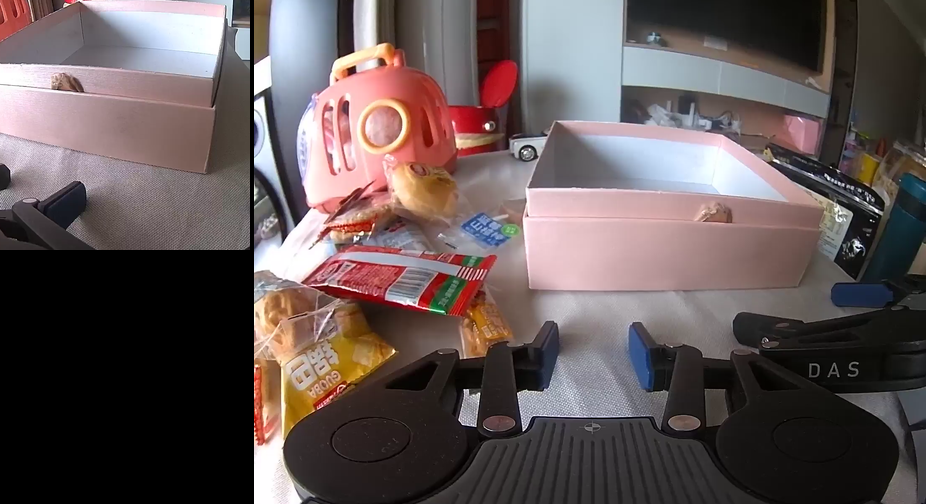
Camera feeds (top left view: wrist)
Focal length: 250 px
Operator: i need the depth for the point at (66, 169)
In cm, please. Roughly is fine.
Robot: Approx. 18 centimeters.
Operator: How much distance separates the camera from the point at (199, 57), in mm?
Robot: Approx. 296 millimeters.
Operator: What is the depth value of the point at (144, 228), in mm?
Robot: Approx. 136 millimeters.
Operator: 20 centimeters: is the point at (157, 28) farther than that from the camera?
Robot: Yes.
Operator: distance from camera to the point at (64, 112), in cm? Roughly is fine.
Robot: Approx. 17 centimeters.
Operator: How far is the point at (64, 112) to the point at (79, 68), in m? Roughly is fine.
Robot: Approx. 0.04 meters.
